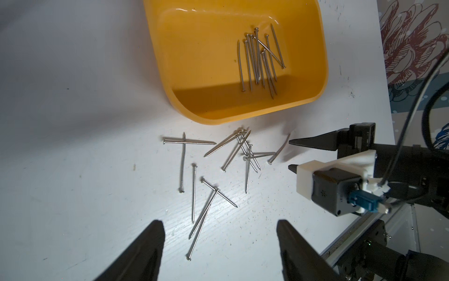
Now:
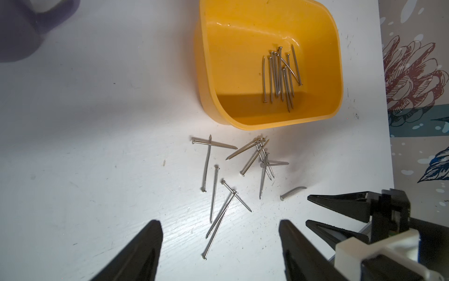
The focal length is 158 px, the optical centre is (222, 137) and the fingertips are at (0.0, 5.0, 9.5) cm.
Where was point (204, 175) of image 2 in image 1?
[181, 175]
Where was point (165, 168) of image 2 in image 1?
[136, 173]
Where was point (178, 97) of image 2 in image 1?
[142, 97]
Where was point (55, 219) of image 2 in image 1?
[19, 236]
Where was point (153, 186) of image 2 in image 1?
[125, 193]
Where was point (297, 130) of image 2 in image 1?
[282, 116]
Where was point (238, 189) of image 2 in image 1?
[220, 186]
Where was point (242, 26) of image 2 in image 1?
[209, 9]
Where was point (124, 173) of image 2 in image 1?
[91, 182]
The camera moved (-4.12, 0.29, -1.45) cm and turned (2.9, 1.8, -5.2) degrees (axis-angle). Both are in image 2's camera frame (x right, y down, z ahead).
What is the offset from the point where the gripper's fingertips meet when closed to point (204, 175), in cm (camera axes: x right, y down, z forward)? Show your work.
Same point in image 1: (181, 175)
Lens distortion: small
Corrected for the turn = (181, 175) rotated by (-2.9, -1.8, 5.2) degrees = (171, 180)
Shift in x = 171 − 204 = -33 px
Pixels from centre = 171 − 222 = -51 px
Depth = (focal length × move right − pixels from centre × move ahead) / shift = (158 × (-4.12) − (-51) × (-1.45)) / (-33) = (-650.96 − 73.95) / (-33) = -724.91 / (-33) = 22.0 cm
Right of the camera ≈ -2.4 cm
Down from the camera ≈ 4.9 cm
Offset = (right, down, depth) − fingertips = (-2.4, 4.9, 22.0) − (0.0, 5.0, 9.5) = (-2.4, -0.1, 12.5) cm
Between the fingers? no
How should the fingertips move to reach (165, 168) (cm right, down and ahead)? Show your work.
Same point in image 1: (136, 173)
Lens distortion: small
Corrected for the turn = (136, 173) rotated by (-2.9, -1.8, 5.2) degrees = (125, 174)
Shift in x = 125 − 165 = -40 px
Pixels from centre = 125 − 222 = -97 px
Depth = (focal length × move right − pixels from centre × move ahead) / shift = (158 × (-4.12) − (-97) × (-1.45)) / (-40) = (-650.96 − 140.65) / (-40) = -791.61 / (-40) = 19.8 cm
Right of the camera ≈ -7.1 cm
Down from the camera ≈ 3.7 cm
Offset = (right, down, depth) − fingertips = (-7.1, 3.7, 19.8) − (0.0, 5.0, 9.5) = (-7.1, -1.3, 10.3) cm
Between the fingers? no
